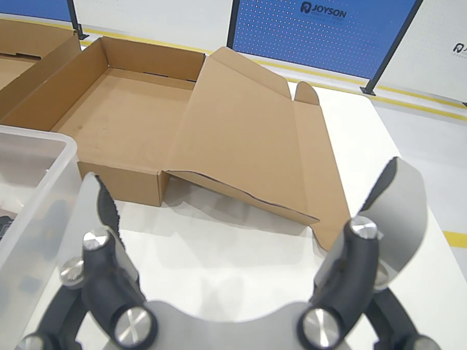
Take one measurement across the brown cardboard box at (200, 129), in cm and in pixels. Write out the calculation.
Actual size: about 48.2 cm
Edges: (34, 90), (335, 162)
Apparent size = sqrt((335 - 34)^2 + (162 - 90)^2) = 309 px
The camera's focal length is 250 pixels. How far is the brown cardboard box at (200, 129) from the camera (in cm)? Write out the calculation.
Distance from the camera = focal length * actual size / apparent size = 250 * 48.2 / 309 = 39.0 cm
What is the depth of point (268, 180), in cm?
31.5
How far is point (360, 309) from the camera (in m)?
0.065
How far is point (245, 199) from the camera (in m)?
0.274
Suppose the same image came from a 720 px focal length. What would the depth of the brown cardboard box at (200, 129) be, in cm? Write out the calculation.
Distance from the camera = focal length * actual size / apparent size = 720 * 48.2 / 309 = 112.3 cm
